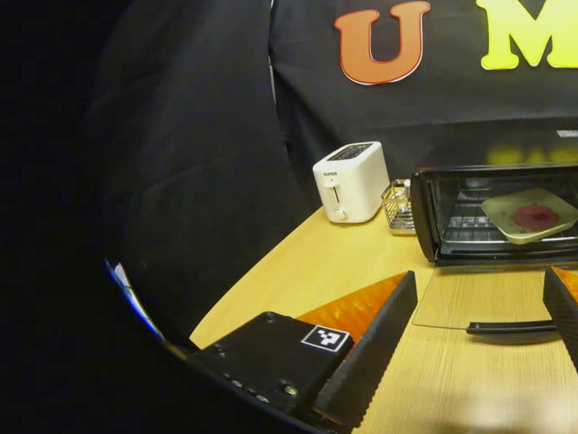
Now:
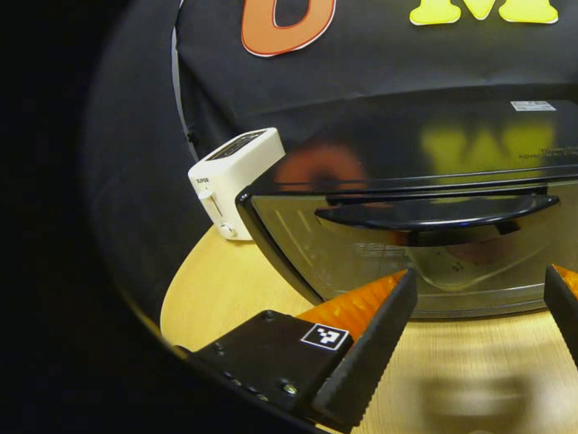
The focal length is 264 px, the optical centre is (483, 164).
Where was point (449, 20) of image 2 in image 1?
[510, 66]
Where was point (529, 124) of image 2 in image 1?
[568, 147]
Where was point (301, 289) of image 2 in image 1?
[422, 238]
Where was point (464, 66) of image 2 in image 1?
[522, 102]
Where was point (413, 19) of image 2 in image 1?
[484, 65]
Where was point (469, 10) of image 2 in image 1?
[525, 58]
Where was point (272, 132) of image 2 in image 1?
[378, 145]
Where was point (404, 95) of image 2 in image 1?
[478, 123]
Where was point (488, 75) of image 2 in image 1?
[540, 109]
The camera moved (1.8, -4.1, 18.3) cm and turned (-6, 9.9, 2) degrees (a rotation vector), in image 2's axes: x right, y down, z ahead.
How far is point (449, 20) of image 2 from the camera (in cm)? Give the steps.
In image 1: (510, 66)
Lens distortion: too large to triangulate
Depth by eye ≈ 46.0 cm
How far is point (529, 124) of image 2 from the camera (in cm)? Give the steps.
In image 1: (568, 147)
Lens distortion: too large to triangulate
Depth by eye ≈ 22.4 cm
